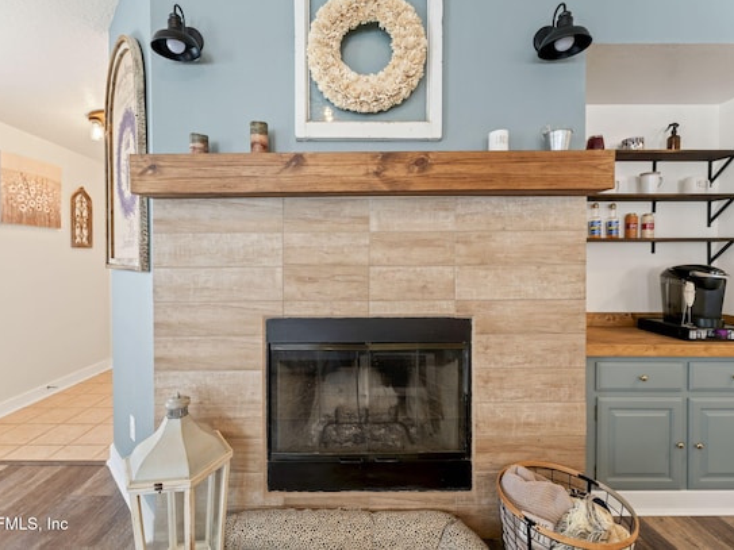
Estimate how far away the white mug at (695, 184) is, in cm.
239.1
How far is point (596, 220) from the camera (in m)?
2.406
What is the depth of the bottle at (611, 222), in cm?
240.2
